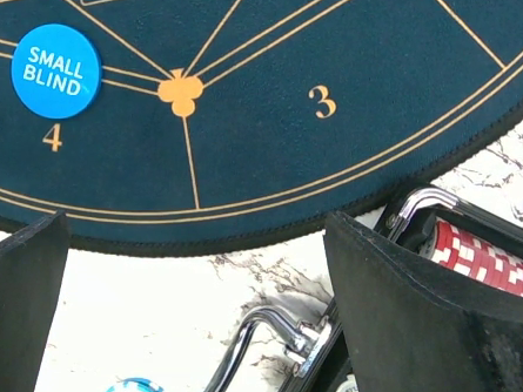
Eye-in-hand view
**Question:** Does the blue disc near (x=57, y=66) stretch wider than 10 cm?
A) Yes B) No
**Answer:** B)

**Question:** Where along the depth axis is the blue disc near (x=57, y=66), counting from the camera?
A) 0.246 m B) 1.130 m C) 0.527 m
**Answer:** A)

